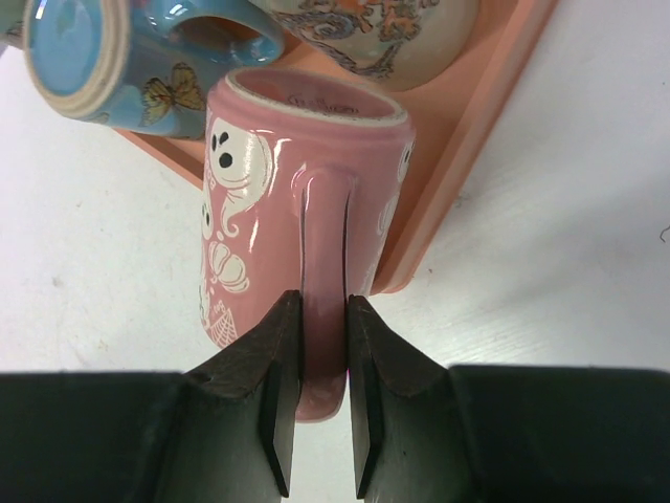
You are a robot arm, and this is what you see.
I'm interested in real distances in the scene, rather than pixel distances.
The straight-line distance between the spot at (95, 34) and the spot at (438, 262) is 23 cm.
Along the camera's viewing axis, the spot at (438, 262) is 27 cm out.
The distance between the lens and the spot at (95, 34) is 20 cm.
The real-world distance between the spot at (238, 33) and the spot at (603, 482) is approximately 29 cm.
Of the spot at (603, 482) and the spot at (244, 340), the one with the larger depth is the spot at (244, 340).
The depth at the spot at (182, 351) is 39 cm.
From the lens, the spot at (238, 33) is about 26 cm away.
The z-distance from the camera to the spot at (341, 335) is 13 cm.
